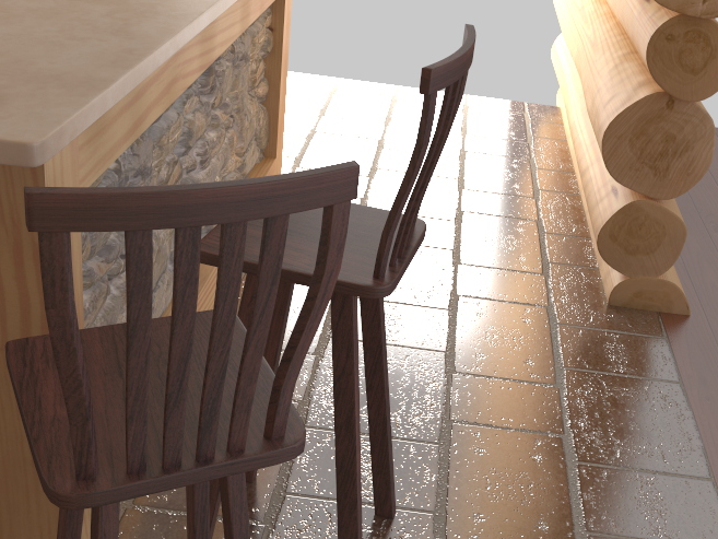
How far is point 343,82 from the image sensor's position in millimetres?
6101

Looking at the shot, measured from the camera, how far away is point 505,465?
2845 mm

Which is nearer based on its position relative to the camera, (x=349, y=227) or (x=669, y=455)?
(x=349, y=227)

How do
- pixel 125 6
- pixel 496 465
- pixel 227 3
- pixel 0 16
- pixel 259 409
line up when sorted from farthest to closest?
1. pixel 496 465
2. pixel 227 3
3. pixel 125 6
4. pixel 0 16
5. pixel 259 409

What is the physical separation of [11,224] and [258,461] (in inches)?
28.7

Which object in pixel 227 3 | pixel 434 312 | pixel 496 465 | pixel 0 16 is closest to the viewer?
pixel 0 16

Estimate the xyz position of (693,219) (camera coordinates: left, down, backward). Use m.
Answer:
(-1.63, -0.24, -4.63)

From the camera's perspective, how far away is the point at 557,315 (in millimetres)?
3664

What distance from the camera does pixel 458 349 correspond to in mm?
3391

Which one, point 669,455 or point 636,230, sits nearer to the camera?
point 669,455

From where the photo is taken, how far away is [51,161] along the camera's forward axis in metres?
1.82

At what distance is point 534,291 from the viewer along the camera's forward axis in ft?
12.5

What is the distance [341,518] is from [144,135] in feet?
3.51

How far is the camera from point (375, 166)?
16.0 feet

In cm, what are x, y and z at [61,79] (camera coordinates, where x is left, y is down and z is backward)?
(50, -32, -165)

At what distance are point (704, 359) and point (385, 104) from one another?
288 centimetres

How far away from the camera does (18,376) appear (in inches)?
62.4

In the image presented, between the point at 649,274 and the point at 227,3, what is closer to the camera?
the point at 227,3

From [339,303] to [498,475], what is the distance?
100 cm

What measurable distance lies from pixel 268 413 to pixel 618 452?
5.80 ft

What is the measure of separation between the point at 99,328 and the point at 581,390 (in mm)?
1935

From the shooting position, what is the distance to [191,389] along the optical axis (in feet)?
5.21

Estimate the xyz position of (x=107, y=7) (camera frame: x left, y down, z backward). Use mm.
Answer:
(544, -570, -2123)
